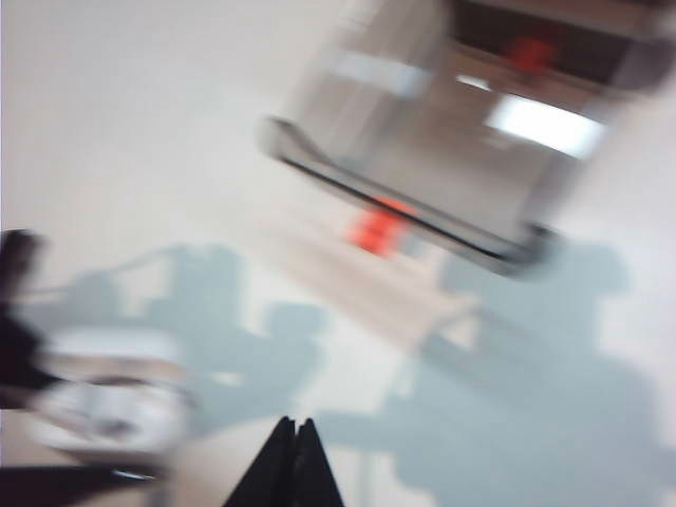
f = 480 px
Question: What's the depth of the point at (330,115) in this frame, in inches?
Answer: Around 12.7 inches.

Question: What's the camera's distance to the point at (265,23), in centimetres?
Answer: Around 37.5 centimetres.

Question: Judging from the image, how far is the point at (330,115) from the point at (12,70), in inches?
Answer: Around 15.7 inches.

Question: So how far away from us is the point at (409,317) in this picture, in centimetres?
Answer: Around 26.1 centimetres.

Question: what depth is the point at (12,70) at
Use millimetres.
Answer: Around 504 millimetres.

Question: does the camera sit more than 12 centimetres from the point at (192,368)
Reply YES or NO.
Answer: YES.

